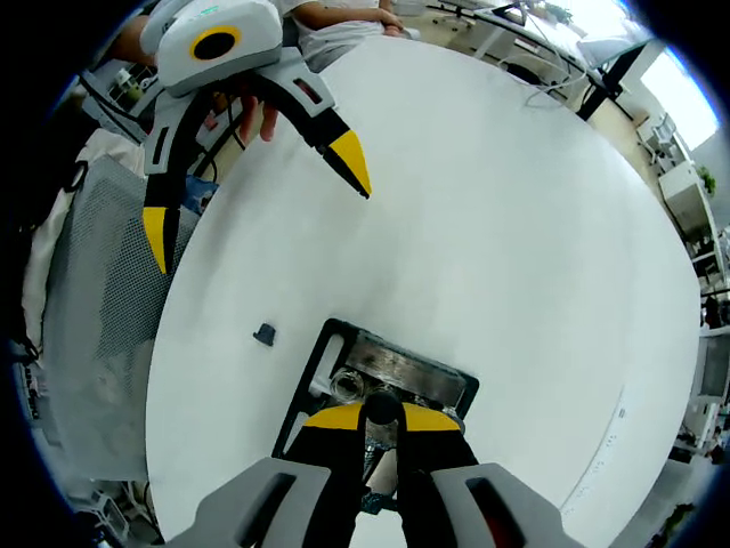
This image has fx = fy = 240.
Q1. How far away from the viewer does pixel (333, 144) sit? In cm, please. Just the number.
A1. 13.8

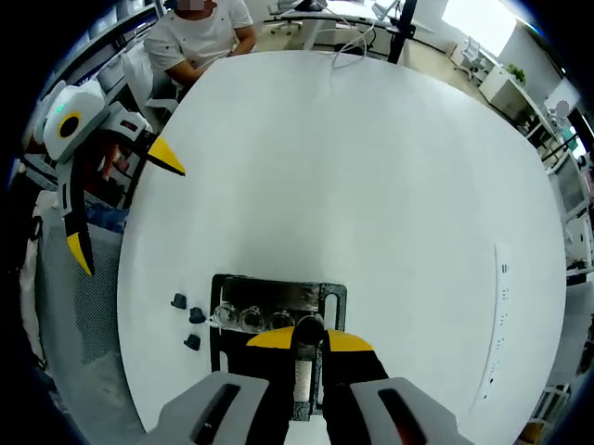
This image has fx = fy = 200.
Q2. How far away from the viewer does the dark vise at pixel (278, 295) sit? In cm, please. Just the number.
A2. 15.1

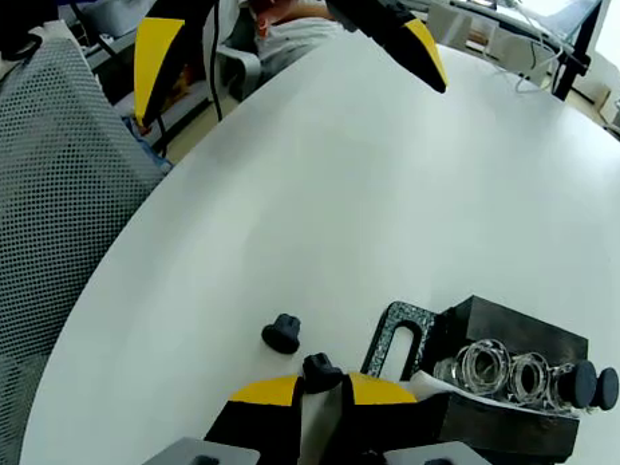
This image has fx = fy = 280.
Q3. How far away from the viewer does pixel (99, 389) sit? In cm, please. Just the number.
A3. 11.3

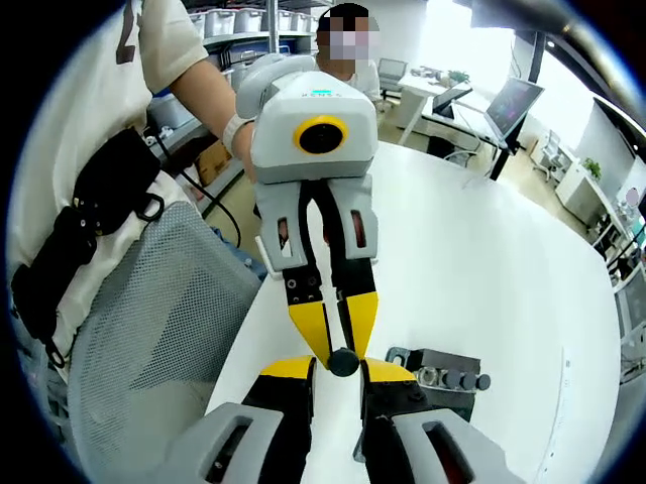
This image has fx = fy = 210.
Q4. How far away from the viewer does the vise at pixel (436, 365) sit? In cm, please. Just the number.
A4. 18.7

